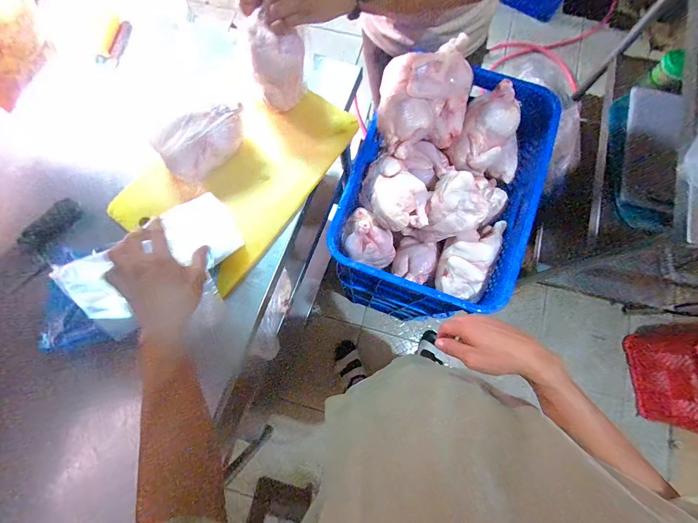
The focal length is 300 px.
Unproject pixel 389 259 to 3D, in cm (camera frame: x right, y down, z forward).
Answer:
(9.2, -0.4, 69.3)

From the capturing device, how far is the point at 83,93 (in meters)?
0.68

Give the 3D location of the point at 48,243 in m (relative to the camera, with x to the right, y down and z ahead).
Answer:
(-0.578, -0.035, 0.582)

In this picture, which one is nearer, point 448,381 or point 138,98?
point 448,381

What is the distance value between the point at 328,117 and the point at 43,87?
65.8cm

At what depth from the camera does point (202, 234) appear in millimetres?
543

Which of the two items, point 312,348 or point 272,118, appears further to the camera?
point 312,348

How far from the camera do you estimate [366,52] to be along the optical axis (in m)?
0.88

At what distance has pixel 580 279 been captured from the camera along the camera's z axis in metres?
1.30

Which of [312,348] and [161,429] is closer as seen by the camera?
[161,429]

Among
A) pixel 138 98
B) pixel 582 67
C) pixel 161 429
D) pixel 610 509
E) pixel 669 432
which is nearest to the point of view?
pixel 610 509

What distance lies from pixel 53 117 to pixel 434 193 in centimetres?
86.0

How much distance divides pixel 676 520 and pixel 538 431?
0.13 metres

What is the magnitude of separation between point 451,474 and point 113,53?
101.6 cm

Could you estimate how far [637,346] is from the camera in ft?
4.50

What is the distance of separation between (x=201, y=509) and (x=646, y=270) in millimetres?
1369

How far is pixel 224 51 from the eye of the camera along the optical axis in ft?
2.18

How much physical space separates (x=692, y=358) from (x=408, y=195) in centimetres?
148.3

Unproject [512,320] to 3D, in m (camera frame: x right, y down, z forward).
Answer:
(0.870, 0.317, 1.616)

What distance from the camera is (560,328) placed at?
150.9 centimetres

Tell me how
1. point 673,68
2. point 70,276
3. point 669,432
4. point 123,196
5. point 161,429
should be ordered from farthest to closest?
point 669,432 > point 673,68 > point 123,196 > point 70,276 > point 161,429

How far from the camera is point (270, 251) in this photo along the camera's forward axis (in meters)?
0.58

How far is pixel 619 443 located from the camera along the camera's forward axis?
34.4cm
